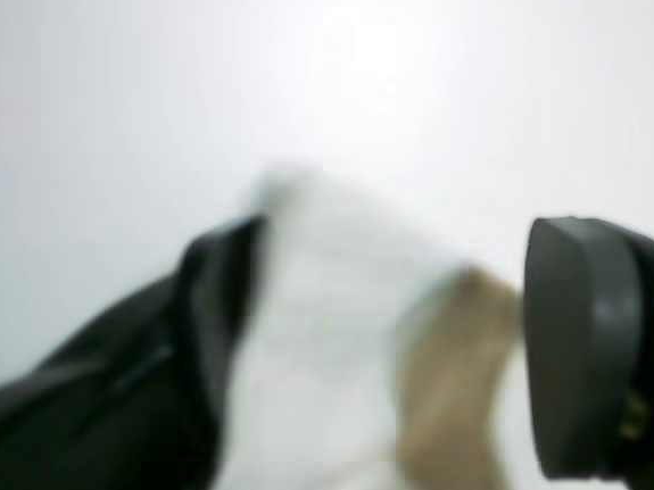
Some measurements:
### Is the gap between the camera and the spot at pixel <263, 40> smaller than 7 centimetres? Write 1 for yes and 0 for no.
0

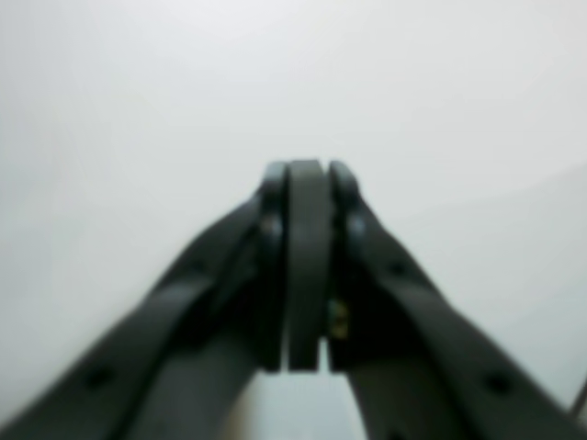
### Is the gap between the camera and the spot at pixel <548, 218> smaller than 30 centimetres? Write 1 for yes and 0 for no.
1

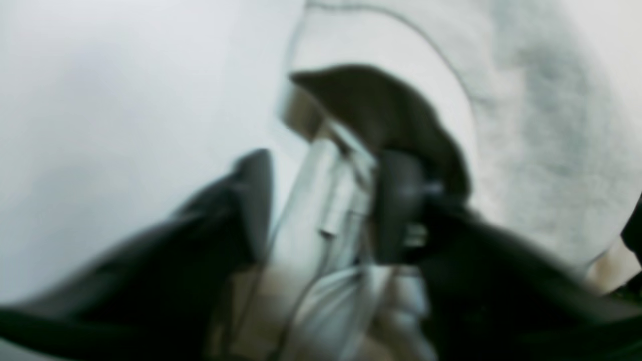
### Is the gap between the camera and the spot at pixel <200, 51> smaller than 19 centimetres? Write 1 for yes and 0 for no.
1

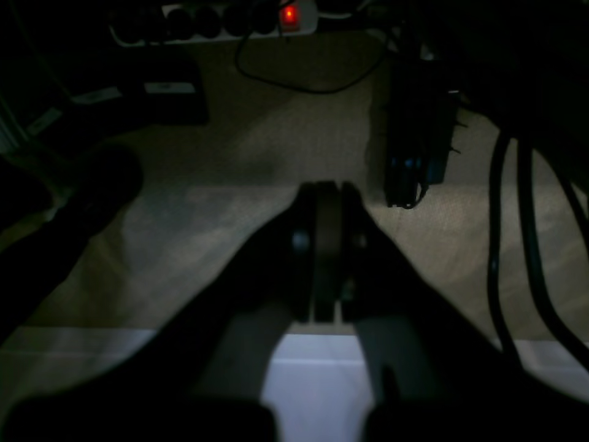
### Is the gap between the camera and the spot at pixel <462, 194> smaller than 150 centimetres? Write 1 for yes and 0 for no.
1

